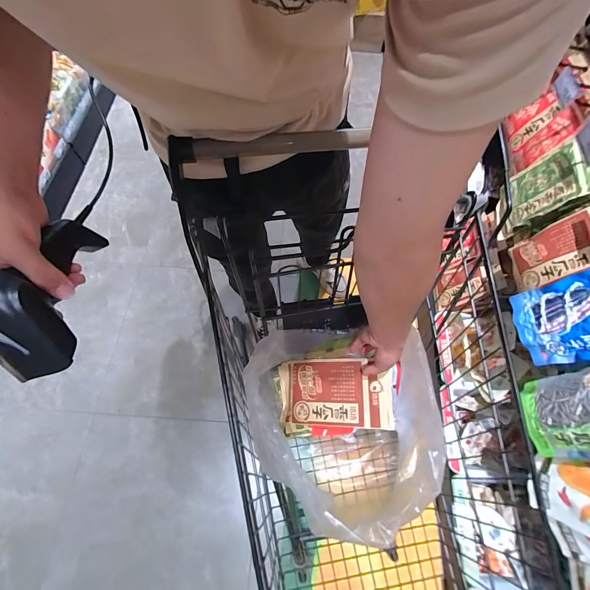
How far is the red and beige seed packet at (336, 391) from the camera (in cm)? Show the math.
Opposite edges: (280, 397), (392, 394)
Physical size ≈ 22.8 cm
Apparent size = √((392 − 280)² + (397 − 394)²) = 112 px
Focal length ≈ 290 px
Depth = focal length × physical size / apparent size = 290 × 22.8 / 112 = 59.0 cm
